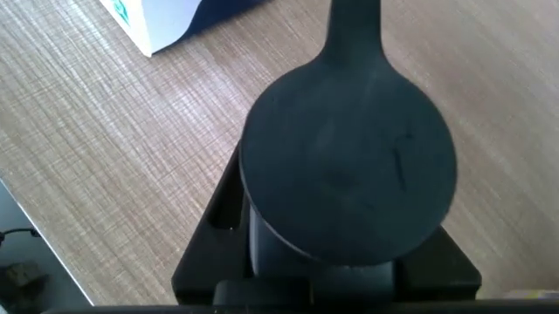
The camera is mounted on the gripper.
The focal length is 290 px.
Tell me how far into the scene the spot at pixel <447, 109> sits, measured from the camera. A rough figure will do. Use a full sentence. Answer: The camera is separated from the spot at pixel <447, 109> by 22 cm.
the depth at the spot at pixel <461, 148>? A rough figure will do. Use a full sentence. Answer: The spot at pixel <461, 148> has a depth from the camera of 21 cm.
From where this photo was taken, how far away is the spot at pixel <395, 53>? A rough figure will do. Use a full sentence. Answer: The z-distance from the camera to the spot at pixel <395, 53> is 22 cm.
Can you measure the spot at pixel <395, 53> to the spot at pixel <447, 109>? A rough figure will do. Use a full sentence. Answer: The straight-line distance between the spot at pixel <395, 53> and the spot at pixel <447, 109> is 6 cm.
